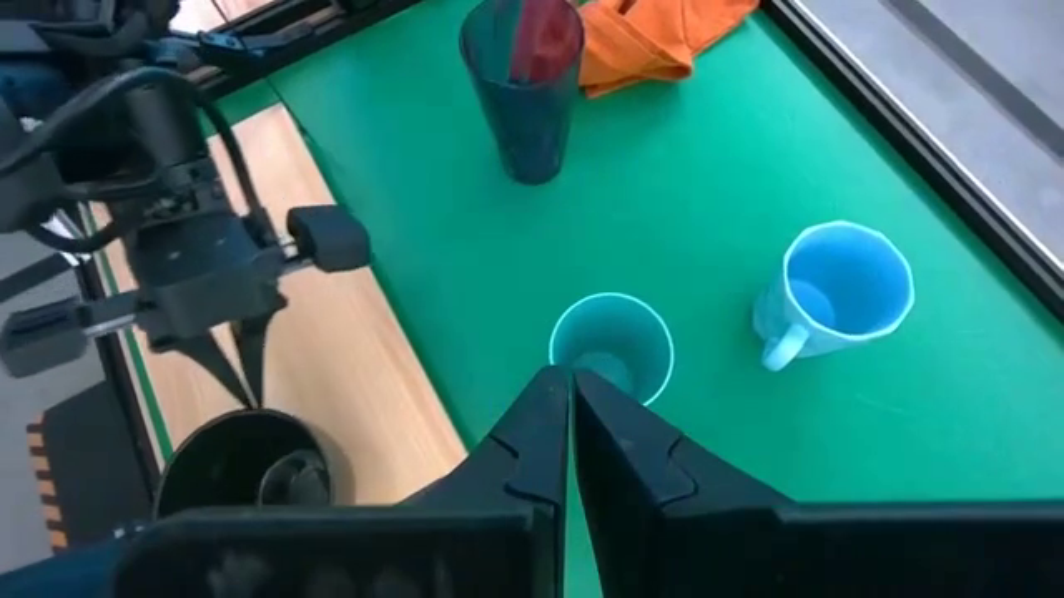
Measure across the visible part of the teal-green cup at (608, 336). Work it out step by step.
True size ~ 7.7 cm
Opposite edges: (560, 316), (673, 365)
Size in pixels = sqrt((673 - 560)**2 + (365 - 316)**2) = 123 px
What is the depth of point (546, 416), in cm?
8.2
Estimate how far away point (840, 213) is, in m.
0.498
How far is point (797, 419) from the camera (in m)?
0.441
